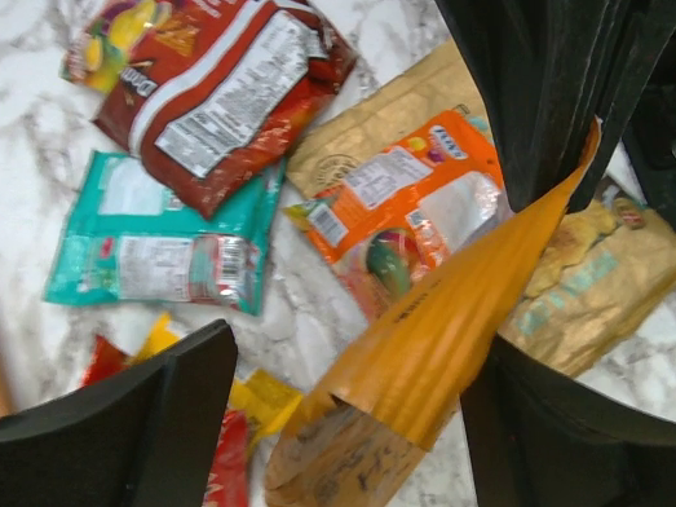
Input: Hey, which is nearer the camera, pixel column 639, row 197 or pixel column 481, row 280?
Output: pixel column 481, row 280
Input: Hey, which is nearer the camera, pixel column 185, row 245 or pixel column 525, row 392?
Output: pixel column 525, row 392
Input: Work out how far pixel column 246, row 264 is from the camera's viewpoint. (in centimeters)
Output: 39 centimeters
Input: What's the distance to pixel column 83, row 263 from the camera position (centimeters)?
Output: 41 centimeters
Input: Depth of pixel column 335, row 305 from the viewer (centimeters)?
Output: 40 centimeters
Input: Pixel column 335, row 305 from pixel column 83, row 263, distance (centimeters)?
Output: 20 centimeters
